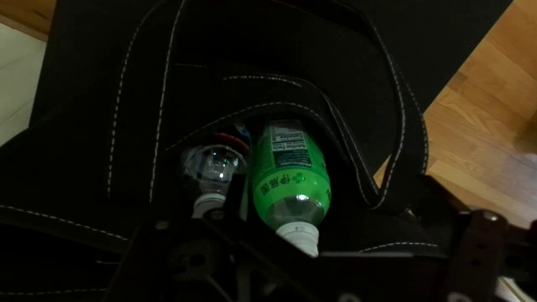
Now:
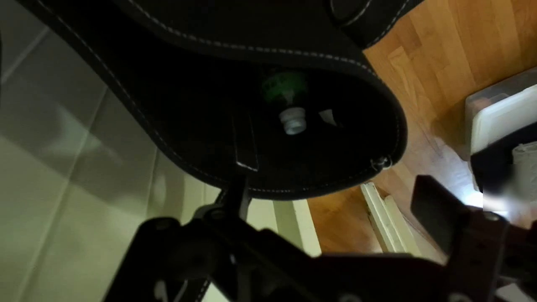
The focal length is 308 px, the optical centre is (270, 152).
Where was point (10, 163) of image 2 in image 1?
out of view
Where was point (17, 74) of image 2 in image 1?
hidden
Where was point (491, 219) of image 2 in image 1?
on the gripper
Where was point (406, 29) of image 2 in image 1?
hidden
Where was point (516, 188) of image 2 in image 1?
out of view
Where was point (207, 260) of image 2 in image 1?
on the gripper
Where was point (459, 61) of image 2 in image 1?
[517, 76]
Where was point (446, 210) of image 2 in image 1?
on the gripper
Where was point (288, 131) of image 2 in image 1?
hidden
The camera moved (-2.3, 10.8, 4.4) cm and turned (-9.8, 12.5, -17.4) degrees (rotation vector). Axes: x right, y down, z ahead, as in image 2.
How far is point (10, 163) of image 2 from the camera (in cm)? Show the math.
Same point in image 1: out of view, so can't triangulate
Depth by eye ≈ 25.5 cm
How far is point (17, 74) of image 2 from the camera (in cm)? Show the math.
Same point in image 1: hidden, so can't triangulate
Depth by eye ≈ 29.7 cm
